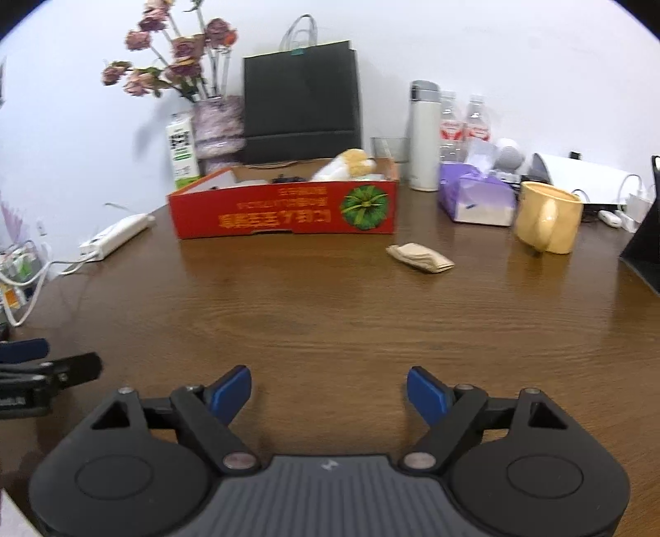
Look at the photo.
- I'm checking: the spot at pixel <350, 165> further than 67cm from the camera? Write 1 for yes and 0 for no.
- 0
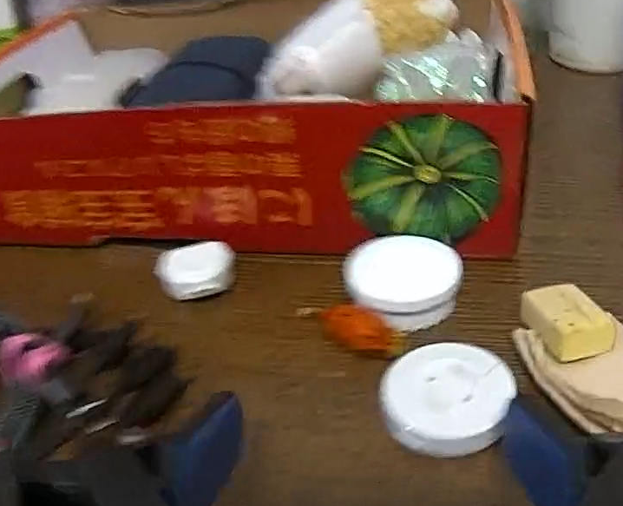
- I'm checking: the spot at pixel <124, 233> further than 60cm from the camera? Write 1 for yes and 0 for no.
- 0
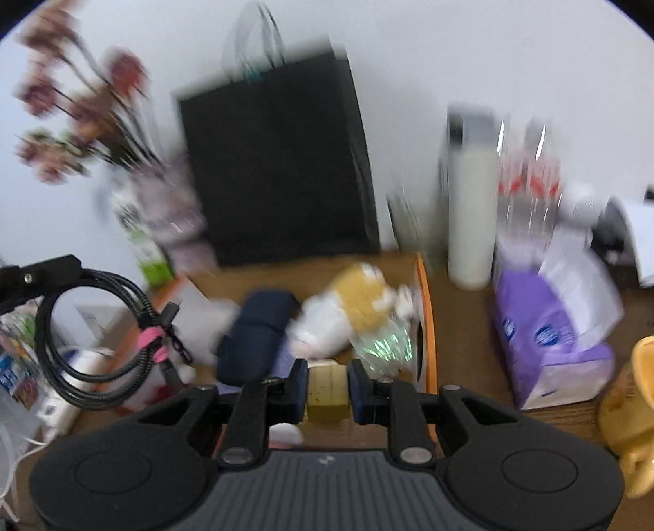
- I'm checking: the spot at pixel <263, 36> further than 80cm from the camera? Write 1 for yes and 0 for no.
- 0
